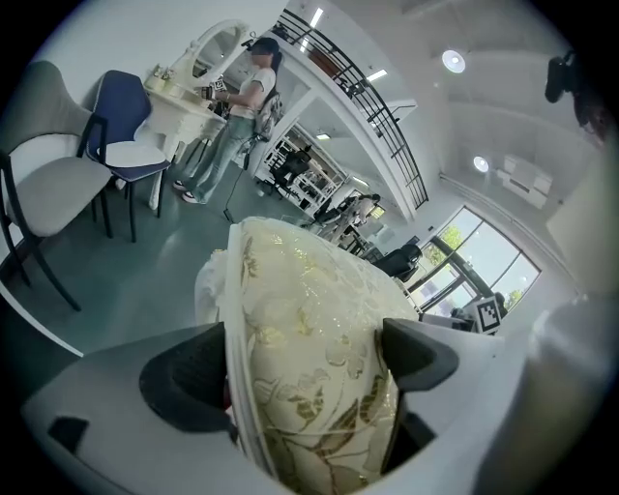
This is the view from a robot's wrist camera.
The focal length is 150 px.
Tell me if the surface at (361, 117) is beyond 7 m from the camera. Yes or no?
no

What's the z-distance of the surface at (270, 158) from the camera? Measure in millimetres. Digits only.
3268

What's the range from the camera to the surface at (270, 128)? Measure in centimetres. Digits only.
98.5

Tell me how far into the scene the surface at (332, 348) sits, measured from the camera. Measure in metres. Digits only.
0.093

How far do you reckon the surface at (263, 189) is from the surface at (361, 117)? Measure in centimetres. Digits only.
320.6

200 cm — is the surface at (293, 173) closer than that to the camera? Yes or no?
no

